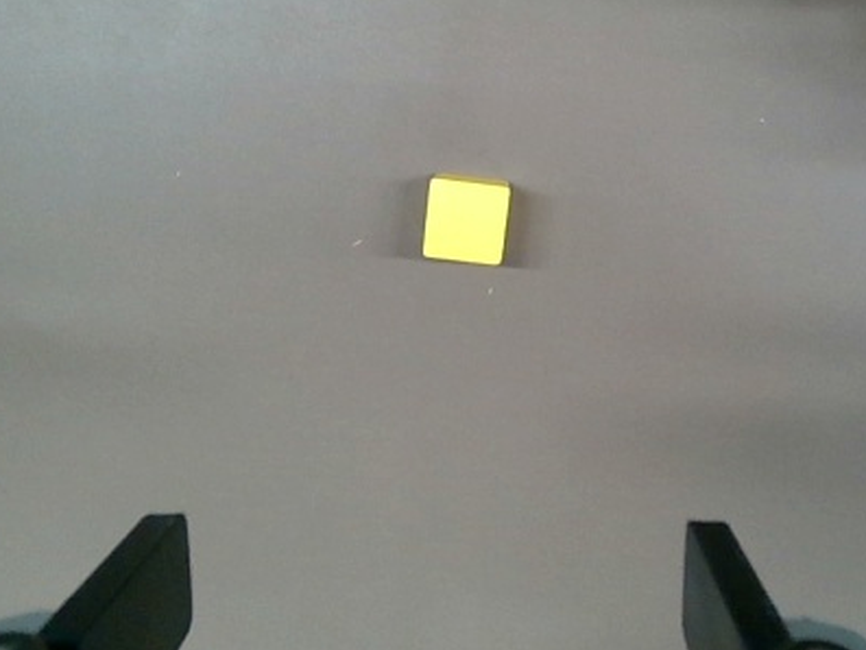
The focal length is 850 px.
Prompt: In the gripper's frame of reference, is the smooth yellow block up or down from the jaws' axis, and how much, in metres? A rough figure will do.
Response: Up: 0.03 metres.

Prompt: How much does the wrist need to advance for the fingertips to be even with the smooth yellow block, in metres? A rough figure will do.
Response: ~0.37 metres.

